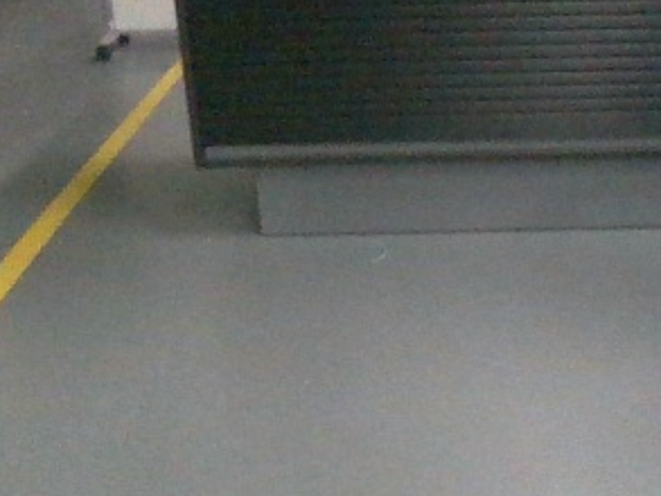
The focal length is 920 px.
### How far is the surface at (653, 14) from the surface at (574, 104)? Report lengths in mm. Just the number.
174

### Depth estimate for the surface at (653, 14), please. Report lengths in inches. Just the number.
55.5

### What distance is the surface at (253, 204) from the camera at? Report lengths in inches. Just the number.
73.6

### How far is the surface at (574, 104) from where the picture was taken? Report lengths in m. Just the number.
1.461

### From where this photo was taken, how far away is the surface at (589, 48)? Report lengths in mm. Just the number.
1427

